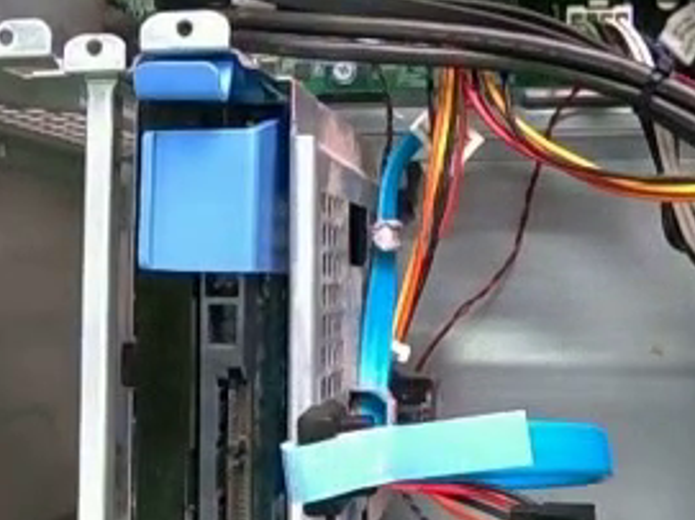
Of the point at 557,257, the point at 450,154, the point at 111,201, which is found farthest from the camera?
the point at 557,257

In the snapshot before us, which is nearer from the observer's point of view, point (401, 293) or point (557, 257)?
point (401, 293)

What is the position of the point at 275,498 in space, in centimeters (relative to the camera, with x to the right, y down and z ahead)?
(-1.4, 4.5, 19.6)

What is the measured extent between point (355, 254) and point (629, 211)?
0.381 feet

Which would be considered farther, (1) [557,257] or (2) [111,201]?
(1) [557,257]

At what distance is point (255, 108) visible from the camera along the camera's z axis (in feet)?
0.642

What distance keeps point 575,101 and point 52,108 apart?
6.53 inches

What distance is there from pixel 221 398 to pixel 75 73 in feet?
0.220

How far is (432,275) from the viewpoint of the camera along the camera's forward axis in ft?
1.095

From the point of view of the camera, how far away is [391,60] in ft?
0.824

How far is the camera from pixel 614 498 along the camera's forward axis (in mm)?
322

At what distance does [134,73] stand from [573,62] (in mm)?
117

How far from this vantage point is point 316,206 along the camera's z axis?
0.198 m

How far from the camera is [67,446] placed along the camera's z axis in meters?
0.315

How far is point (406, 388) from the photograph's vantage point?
0.292 metres

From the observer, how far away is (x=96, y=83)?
19.2cm

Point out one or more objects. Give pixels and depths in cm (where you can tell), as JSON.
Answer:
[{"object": "disk", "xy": [209, 431], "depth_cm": 18.8}, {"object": "flat blue data cable", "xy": [444, 462]}, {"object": "metal drive cage", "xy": [98, 354], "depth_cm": 19.1}]

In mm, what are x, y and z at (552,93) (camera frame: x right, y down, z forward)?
(65, -53, 321)
